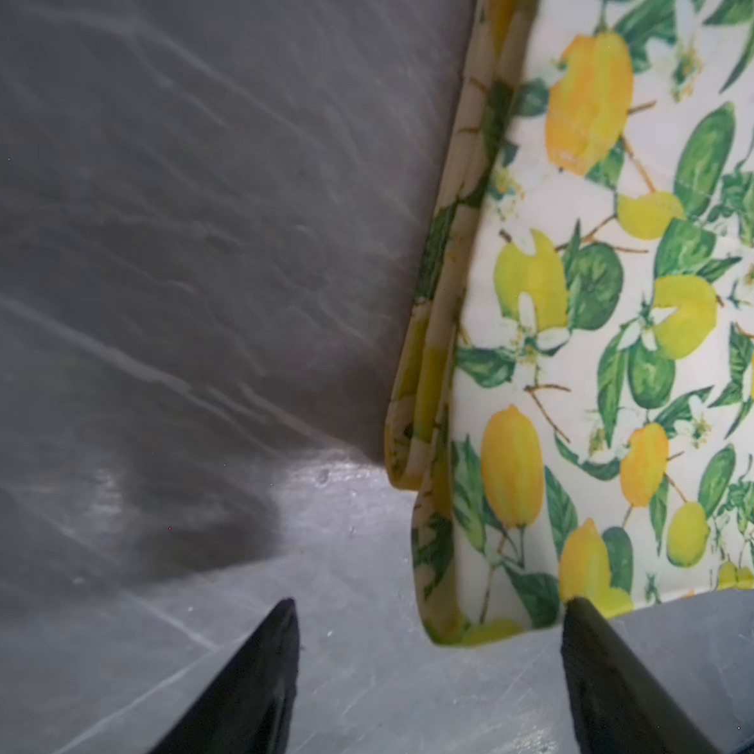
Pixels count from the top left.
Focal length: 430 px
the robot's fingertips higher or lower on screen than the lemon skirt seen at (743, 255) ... lower
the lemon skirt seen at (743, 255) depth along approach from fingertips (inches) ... 2.4
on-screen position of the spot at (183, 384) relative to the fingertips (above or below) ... above
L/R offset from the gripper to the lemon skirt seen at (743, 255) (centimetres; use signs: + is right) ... +9.0
